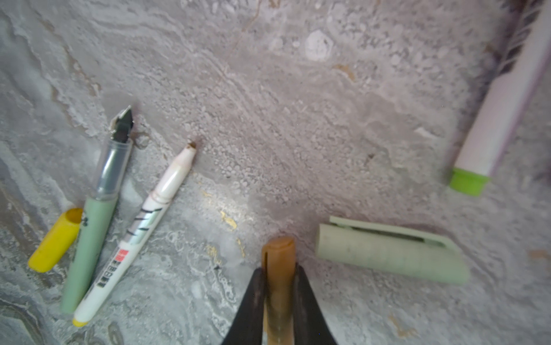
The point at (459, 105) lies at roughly three inches from the camera.
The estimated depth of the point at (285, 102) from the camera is three inches.
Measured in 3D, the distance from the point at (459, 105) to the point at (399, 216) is two inches.
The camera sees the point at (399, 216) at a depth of three inches.
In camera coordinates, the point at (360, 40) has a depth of three inches.
